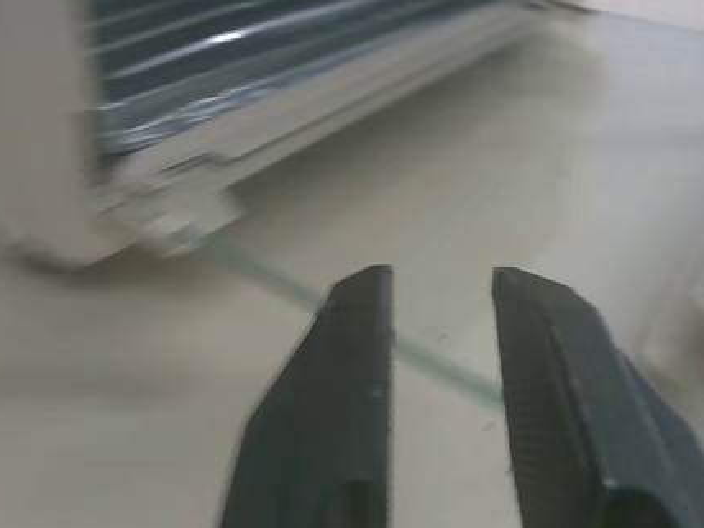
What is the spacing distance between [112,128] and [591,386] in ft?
0.452

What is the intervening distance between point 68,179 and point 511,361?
11.4 cm

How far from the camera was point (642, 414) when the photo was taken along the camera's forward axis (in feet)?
0.204

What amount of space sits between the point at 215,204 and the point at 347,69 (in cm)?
7.4

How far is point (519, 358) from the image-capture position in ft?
0.257

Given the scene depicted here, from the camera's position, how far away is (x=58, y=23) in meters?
0.129

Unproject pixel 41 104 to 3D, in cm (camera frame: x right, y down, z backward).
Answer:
(-6.5, -3.4, -13.9)

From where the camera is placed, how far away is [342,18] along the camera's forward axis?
25.2cm

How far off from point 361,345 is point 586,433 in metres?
0.026

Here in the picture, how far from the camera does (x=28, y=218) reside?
0.159m

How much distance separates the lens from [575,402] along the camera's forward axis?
6.3 cm

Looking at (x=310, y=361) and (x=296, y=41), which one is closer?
(x=310, y=361)

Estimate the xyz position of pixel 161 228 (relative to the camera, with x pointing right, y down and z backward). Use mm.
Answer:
(-43, -8, -151)

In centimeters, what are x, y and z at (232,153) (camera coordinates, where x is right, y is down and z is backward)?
(-3.1, -2.9, -17.1)

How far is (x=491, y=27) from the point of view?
0.281m

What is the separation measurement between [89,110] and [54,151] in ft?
0.040

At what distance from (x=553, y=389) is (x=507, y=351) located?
0.055 feet

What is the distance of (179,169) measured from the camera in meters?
0.162

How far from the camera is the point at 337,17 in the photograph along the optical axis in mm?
253
